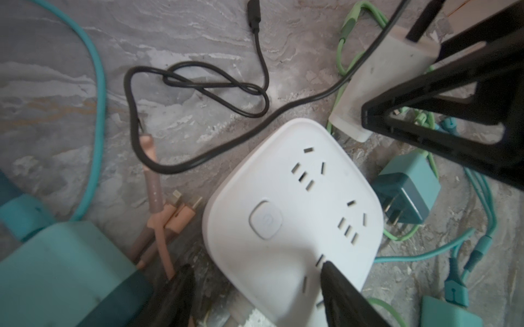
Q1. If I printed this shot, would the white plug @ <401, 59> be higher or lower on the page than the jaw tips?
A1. higher

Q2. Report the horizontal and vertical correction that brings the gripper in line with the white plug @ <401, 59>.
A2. 0.078 metres to the right; 0.092 metres up

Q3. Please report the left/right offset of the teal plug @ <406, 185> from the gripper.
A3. 0.119 metres to the right

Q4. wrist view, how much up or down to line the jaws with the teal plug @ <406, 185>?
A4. 0.011 metres up

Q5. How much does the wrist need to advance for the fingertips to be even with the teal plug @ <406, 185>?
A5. 0.060 metres

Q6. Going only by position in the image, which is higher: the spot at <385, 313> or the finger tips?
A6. the finger tips

